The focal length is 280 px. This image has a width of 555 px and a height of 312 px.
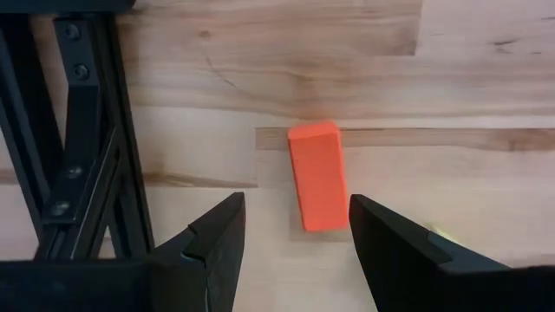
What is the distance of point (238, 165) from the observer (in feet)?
0.656

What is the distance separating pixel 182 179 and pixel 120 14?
0.373 ft

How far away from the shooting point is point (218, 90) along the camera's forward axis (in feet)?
0.600

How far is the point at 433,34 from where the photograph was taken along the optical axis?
0.164 m

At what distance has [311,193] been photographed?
0.174 m

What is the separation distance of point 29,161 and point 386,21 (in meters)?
0.241

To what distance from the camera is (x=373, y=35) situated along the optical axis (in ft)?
0.546

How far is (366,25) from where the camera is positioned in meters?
0.165

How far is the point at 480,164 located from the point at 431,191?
0.036 metres

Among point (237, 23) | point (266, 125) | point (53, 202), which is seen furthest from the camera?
point (266, 125)

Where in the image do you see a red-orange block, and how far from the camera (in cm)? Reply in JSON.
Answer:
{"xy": [317, 176], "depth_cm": 16.9}

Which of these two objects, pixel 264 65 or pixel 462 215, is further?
pixel 462 215

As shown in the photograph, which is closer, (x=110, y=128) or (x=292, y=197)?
(x=110, y=128)

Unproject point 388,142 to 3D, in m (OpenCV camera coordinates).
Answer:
(0.073, -0.011, 0.188)

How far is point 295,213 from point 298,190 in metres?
0.042

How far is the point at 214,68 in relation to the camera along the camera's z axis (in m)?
0.178

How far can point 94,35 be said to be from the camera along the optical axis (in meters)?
0.156

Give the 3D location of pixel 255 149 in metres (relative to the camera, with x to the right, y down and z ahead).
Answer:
(-0.017, -0.006, 0.195)
